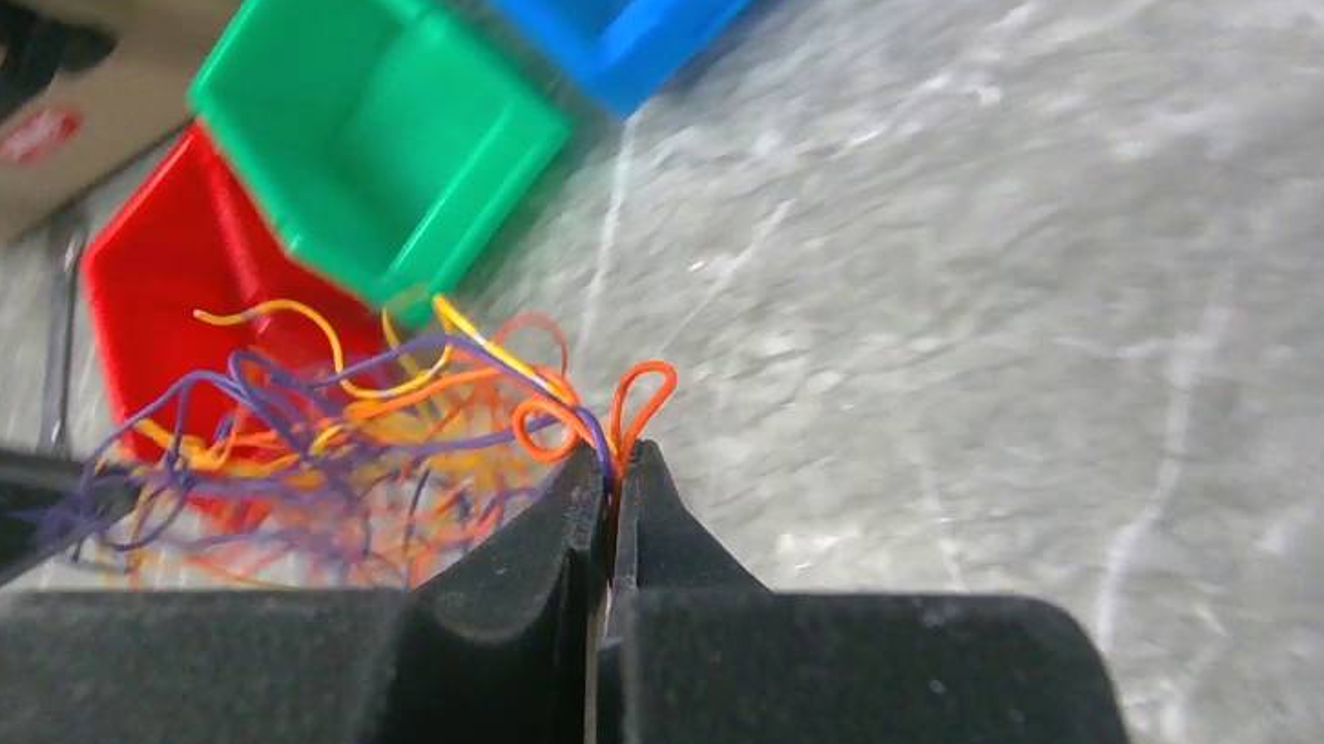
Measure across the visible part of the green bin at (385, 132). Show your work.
Physical size: about 12.4 cm
Edge pixels: (277, 232), (447, 11)
Size in the image = sqrt((447 - 277)^2 + (232 - 11)^2) = 279 px
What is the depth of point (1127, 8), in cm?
27.5
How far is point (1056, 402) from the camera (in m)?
0.266
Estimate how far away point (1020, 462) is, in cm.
26.8
